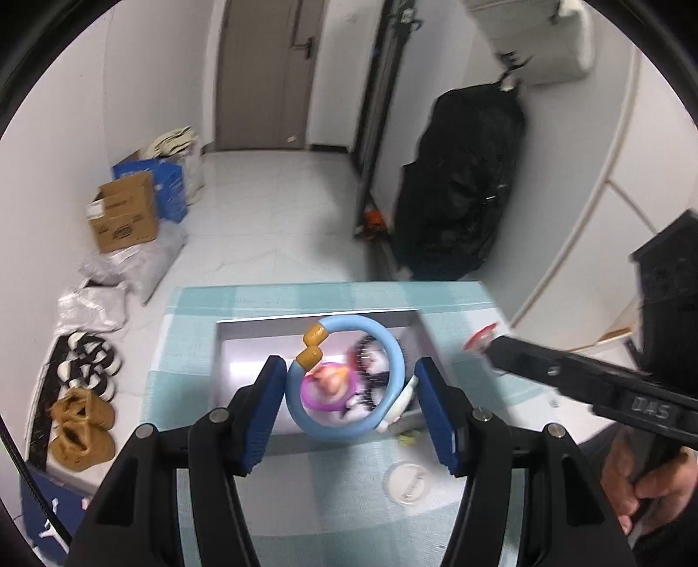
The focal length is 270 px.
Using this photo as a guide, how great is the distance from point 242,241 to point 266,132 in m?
1.530

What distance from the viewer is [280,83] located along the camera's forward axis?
164.9 centimetres

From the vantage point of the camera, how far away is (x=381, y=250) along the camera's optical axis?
3.658ft

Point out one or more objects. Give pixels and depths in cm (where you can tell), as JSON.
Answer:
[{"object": "white round disc", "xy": [408, 482], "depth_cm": 18.2}, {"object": "light blue bracelet", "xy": [395, 349]}, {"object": "grey box", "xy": [244, 324], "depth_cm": 20.7}, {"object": "teal checked cloth", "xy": [192, 332], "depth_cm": 25.1}]

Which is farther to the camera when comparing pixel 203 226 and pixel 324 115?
pixel 324 115

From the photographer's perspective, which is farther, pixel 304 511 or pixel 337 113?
pixel 337 113

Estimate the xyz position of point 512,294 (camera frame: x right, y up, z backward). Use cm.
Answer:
(33.5, 0.6, -47.6)

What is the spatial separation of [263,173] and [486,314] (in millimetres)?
1751

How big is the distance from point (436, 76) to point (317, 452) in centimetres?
106.8

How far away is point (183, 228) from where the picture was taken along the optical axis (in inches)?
38.49

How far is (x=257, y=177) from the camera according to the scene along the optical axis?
5.191 feet

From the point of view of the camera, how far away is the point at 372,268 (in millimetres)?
1040

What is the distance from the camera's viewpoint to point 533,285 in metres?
0.419

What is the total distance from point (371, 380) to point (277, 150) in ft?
7.833

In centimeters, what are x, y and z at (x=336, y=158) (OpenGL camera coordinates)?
(-10.7, 118.2, -208.4)

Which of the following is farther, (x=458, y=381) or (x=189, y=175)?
(x=189, y=175)

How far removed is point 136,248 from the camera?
28.98 inches

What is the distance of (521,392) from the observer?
10.08 inches
